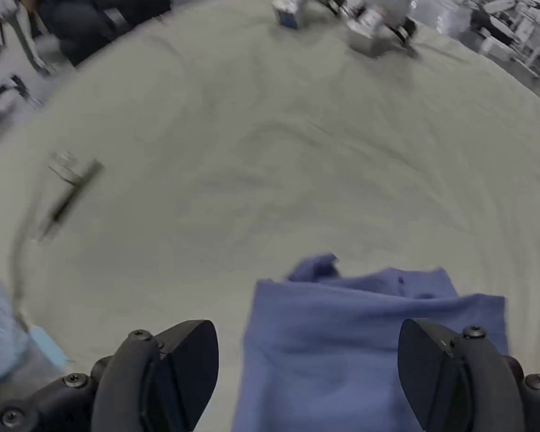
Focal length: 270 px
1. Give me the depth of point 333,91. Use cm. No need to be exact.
39
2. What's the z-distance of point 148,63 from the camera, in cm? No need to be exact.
40
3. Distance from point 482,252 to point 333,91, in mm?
330
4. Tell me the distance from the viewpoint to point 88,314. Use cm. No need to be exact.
21
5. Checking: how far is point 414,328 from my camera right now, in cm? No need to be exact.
9
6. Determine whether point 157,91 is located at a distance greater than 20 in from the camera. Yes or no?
No.
